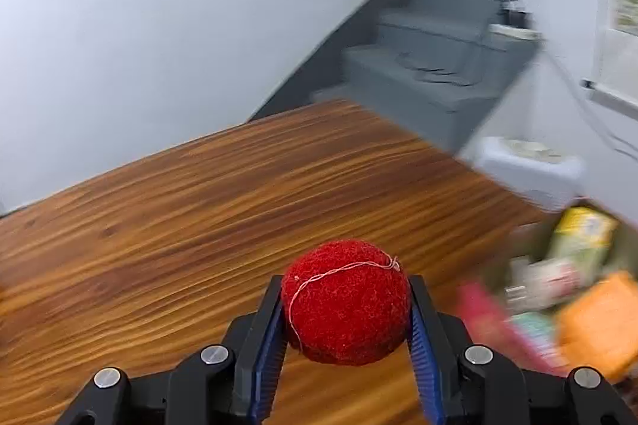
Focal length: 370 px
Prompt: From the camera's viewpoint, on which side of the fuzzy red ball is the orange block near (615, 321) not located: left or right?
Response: left

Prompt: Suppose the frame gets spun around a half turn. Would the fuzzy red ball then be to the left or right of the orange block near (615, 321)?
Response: right

